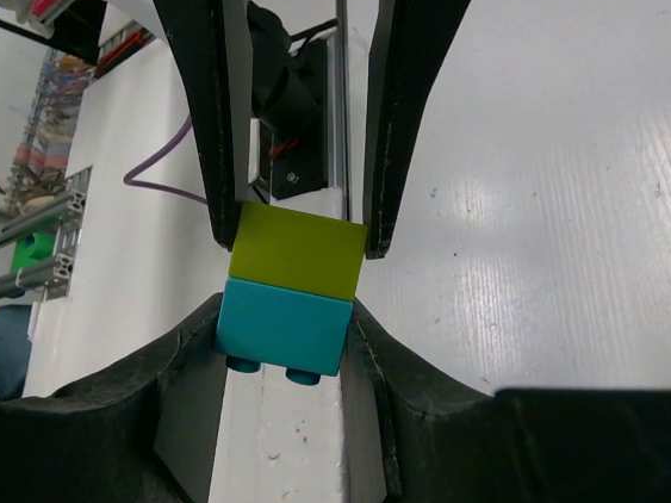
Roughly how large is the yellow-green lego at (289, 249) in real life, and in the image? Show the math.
Actual size ≈ 3.0 cm
Edge pixels: (236, 238), (360, 264)
Size in the image = sqrt((360 - 236)^2 + (264 - 238)^2) = 127 px
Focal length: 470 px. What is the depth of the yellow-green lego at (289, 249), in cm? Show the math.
Depth = focal length * actual size / size in the image = 470 * 3.0 / 127 = 11.1 cm
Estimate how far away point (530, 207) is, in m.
0.362
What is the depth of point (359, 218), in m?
0.456
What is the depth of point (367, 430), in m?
0.074
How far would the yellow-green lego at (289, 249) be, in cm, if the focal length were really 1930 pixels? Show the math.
Depth = focal length * actual size / size in the image = 1930 * 3.0 / 127 = 45.6 cm
